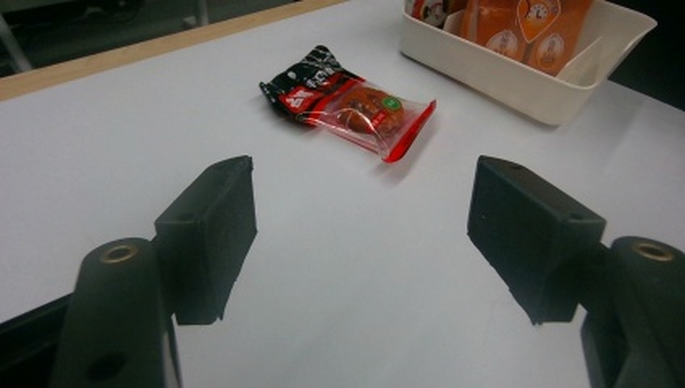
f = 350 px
**Please compare the surface at x=57, y=206 and the surface at x=569, y=191 and say which is nearer to the camera.**
The surface at x=57, y=206

**Let me know whether the surface at x=52, y=327 is farther from the camera than 9 cm. Reply YES or NO.**
NO

**Camera-to-surface at x=651, y=248 range in cm?**
7.1 cm

**Depth estimate for the surface at x=117, y=97, please. [cm]**
32.1 cm

**Give me the direct distance from the surface at x=298, y=123 to the surface at x=551, y=118. [cm]**
25.5 cm

**Let me know the depth of the surface at x=298, y=123. [cm]**
32.6 cm

